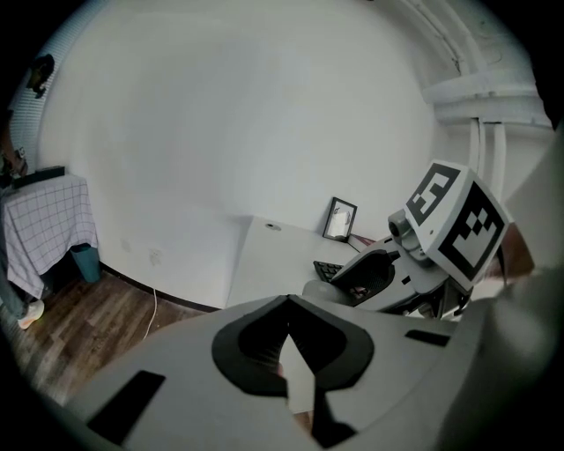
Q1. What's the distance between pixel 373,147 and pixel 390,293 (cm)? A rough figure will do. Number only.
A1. 76

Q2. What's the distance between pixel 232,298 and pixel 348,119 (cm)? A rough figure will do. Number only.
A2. 79

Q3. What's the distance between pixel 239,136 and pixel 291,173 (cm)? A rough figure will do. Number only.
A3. 27

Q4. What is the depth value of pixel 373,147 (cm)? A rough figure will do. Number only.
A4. 55

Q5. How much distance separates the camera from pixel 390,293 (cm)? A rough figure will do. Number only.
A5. 9

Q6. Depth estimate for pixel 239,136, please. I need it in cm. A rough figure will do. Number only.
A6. 47

